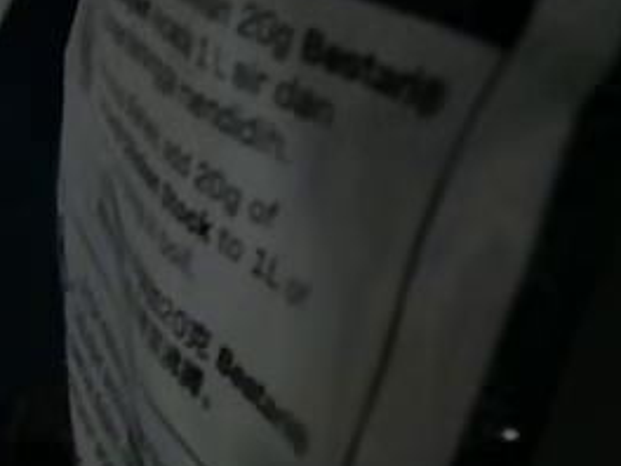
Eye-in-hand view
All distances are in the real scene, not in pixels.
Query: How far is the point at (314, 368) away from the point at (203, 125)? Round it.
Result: 2 cm
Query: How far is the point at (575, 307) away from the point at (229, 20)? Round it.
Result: 3 cm
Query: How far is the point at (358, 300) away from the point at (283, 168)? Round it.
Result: 1 cm
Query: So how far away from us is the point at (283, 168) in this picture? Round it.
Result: 6 cm
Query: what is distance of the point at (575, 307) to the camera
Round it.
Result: 6 cm
